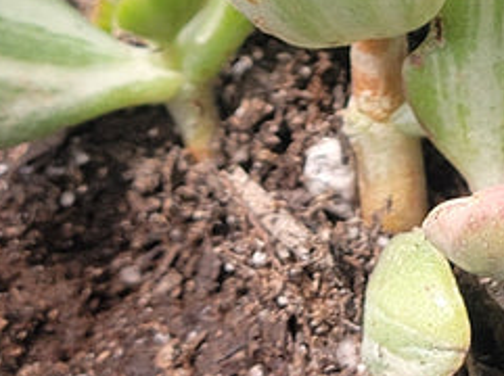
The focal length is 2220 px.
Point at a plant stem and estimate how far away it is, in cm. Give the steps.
Location: (383, 138)
Edges: (371, 40), (398, 232)
Apparent size = √((398 - 371)² + (232 - 40)²) = 194 px
True size ≈ 2.1 cm
Depth = focal length · true size / apparent size = 2220 · 2.1 / 194 = 24.0 cm
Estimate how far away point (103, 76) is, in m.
0.242
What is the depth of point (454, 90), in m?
0.230
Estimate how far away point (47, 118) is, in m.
0.237
